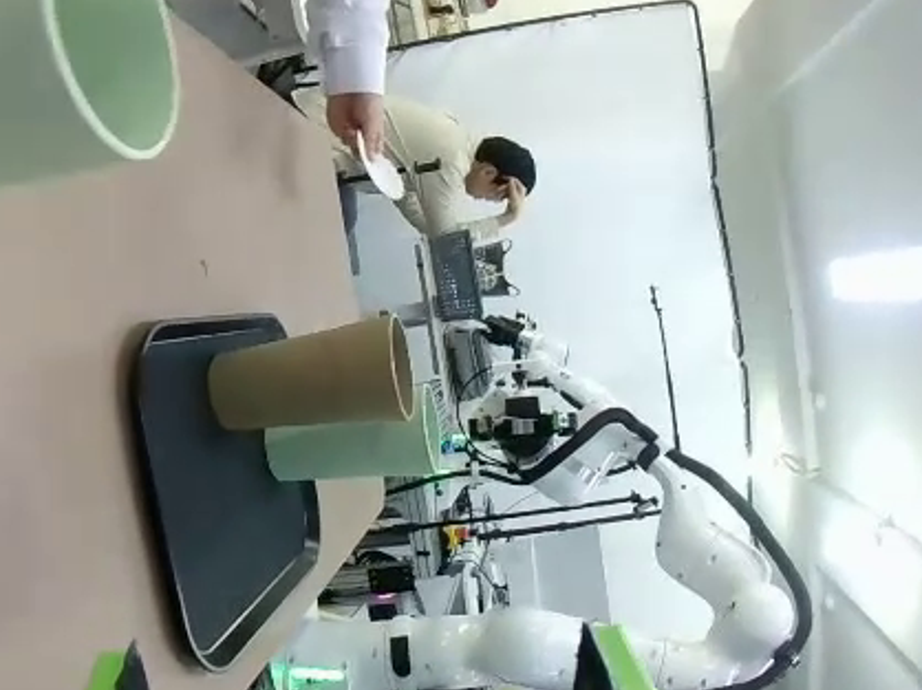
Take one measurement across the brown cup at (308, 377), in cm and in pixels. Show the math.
Actual size ≈ 6.9 cm
Edges: (303, 337), (316, 424)
Size in pixels = √((316 - 303)² + (424 - 337)²) = 88 px
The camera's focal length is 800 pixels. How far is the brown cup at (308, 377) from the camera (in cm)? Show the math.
Distance from the camera = focal length × actual size / size in pixels = 800 × 6.9 / 88 = 62.7 cm
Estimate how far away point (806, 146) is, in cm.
333.4
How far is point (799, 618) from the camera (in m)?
0.968
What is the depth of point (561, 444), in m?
1.101
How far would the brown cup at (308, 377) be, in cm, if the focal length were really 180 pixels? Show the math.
Distance from the camera = focal length × actual size / size in pixels = 180 × 6.9 / 88 = 14.1 cm
